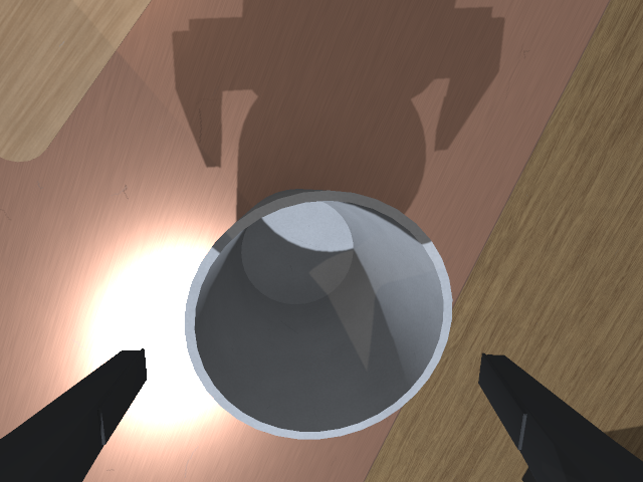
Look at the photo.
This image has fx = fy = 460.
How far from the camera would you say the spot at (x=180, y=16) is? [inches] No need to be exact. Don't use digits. Seven inches.
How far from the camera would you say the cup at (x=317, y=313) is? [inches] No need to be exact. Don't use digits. Nine inches.
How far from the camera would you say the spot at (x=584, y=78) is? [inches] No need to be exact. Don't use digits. Forty-six inches.
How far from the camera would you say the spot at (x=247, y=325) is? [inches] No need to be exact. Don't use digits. Seven inches.
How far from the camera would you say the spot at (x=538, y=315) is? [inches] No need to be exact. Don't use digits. Fifty-two inches.
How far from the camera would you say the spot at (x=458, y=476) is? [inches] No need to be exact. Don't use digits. Fifty-seven inches.
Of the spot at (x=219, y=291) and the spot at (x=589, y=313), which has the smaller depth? The spot at (x=219, y=291).
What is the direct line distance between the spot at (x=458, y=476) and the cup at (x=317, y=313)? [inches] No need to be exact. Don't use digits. Fifty-eight inches.
